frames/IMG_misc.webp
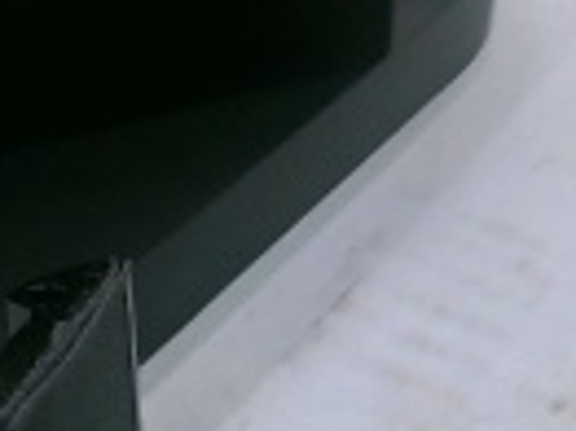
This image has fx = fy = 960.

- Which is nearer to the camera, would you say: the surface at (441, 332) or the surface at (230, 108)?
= surface at (441, 332)
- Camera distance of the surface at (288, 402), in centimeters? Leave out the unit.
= 20.2
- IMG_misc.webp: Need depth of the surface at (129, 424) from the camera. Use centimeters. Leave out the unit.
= 10.3
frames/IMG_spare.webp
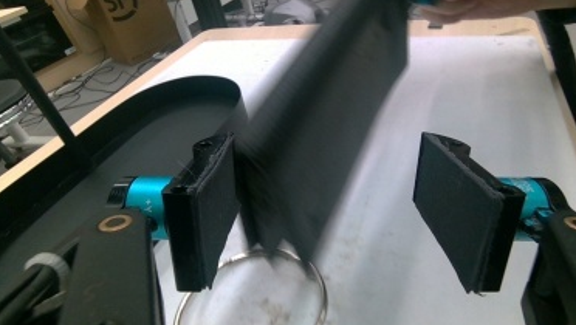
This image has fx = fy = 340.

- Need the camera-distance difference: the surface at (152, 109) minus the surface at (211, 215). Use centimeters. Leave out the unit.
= 33.5
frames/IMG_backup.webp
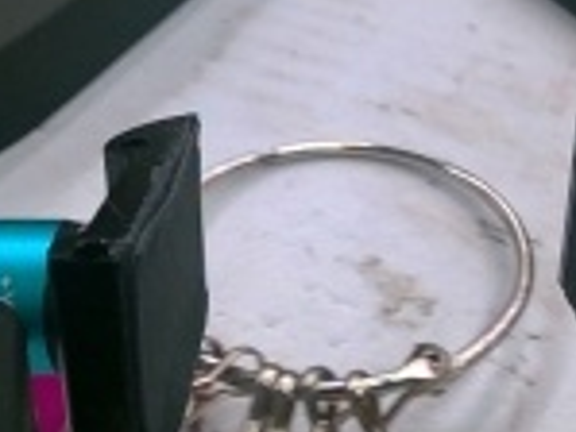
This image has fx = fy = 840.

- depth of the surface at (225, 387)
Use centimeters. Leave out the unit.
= 16.0
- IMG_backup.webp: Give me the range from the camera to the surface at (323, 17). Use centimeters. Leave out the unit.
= 26.5
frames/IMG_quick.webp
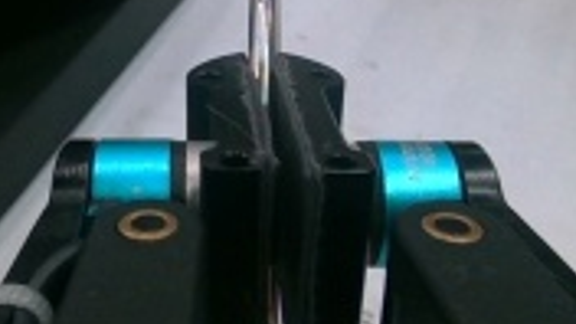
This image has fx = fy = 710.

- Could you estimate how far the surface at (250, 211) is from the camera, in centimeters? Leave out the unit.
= 8.5
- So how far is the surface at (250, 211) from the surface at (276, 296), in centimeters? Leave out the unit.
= 1.5
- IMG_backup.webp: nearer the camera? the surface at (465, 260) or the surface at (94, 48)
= surface at (465, 260)
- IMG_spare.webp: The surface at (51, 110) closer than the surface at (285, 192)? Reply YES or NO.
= NO
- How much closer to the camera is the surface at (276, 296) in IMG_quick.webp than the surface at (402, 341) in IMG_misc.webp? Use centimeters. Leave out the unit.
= 12.1
